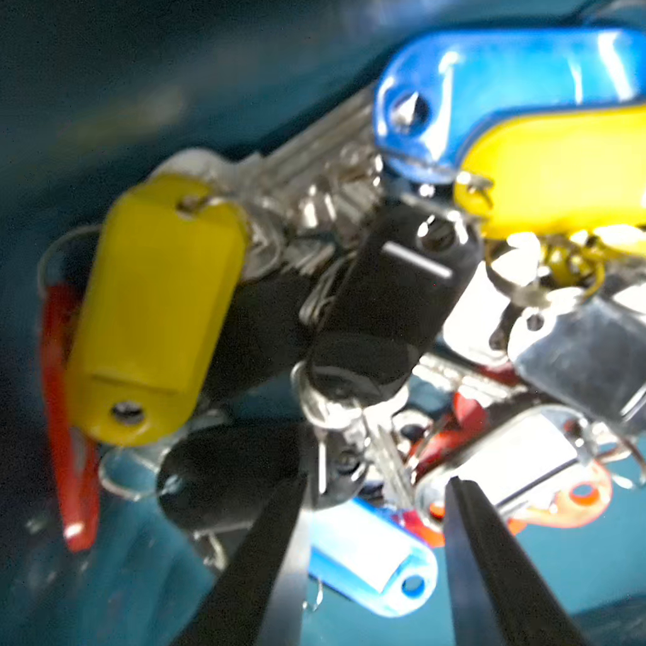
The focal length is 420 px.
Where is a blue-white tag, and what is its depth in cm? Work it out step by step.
Pixel: (376, 565)
Opposite edges: (348, 598), (394, 519)
Size in the image = √((394 - 348)² + (598 - 519)²) = 91 px
Physical size ≈ 2.3 cm
Depth = focal length · physical size / size in the image = 420 · 2.3 / 91 = 10.6 cm
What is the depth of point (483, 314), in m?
0.085
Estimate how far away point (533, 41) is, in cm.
6.3
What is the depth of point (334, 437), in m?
0.098
